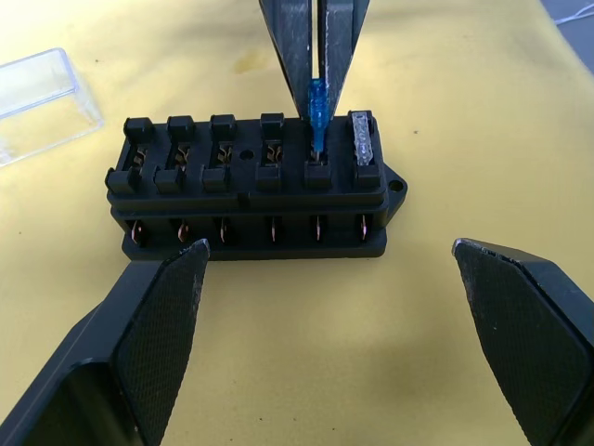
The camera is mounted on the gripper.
Q1. Based on this photo, what's the distance between the surface at (x=472, y=45) and the surface at (x=128, y=134)? Report lengths in cm. Roughly is fine.
A1. 16 cm.

Q2. Range to the surface at (x=450, y=228)? Report lengths in cm. Roughly is fine.
A2. 12 cm.

Q3. Is the surface at (x=316, y=256) out past 6 cm from the camera?
A3. Yes.

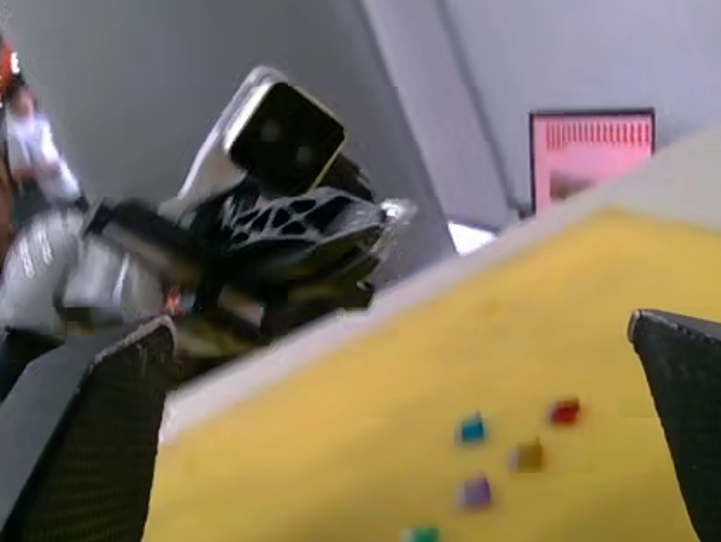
Q4. Based on this photo, what's the distance between the surface at (x=195, y=239) and the surface at (x=100, y=290)? Report lengths in cm. Roughly is fine.
A4. 9 cm.

Q5. Range to the surface at (x=556, y=434)? Report lengths in cm. Roughly is fine.
A5. 37 cm.

Q6. Is the surface at (x=195, y=239) out past 50 cm from the camera?
A6. No.

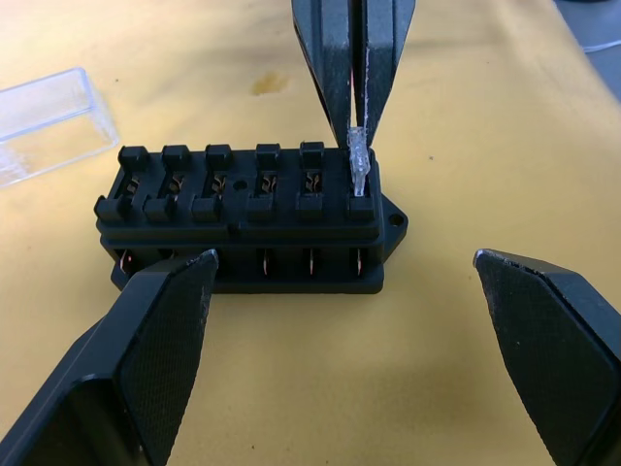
Q7. Based on this photo, what's the distance between the surface at (x=172, y=372) and the surface at (x=522, y=328)? Report lengths in cm. Roughly is fine.
A7. 7 cm.

Q8. Range to the surface at (x=172, y=372)? Report lengths in cm. Roughly is fine.
A8. 7 cm.

Q9. Is the surface at (x=165, y=282) out past 4 cm from the camera?
A9. Yes.

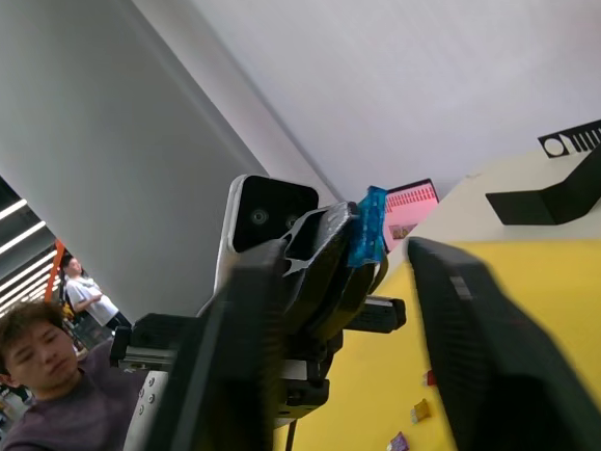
Q10. Based on this photo, what's the distance between the surface at (x=333, y=309) and the surface at (x=473, y=280)? Report lengths in cm. Roughly is fine.
A10. 5 cm.

Q11. Range to the surface at (x=399, y=422)? Report lengths in cm. Roughly is fine.
A11. 37 cm.

Q12. Is the surface at (x=333, y=309) out past 6 cm from the camera?
A12. Yes.

